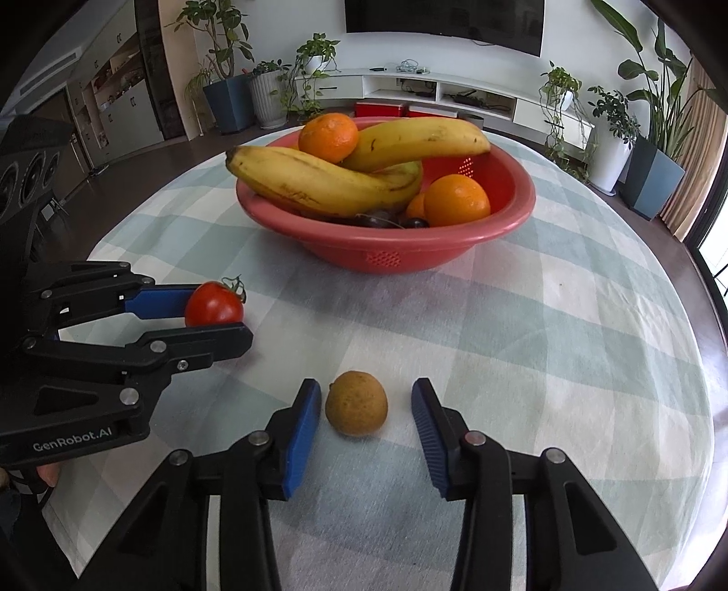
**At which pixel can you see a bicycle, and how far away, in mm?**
not found

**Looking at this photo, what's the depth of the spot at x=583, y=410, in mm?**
110

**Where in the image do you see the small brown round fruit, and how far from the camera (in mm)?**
x=356, y=403, 102 mm

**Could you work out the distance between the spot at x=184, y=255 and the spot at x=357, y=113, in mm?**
2048

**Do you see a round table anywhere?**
yes

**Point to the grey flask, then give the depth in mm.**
grey flask not found

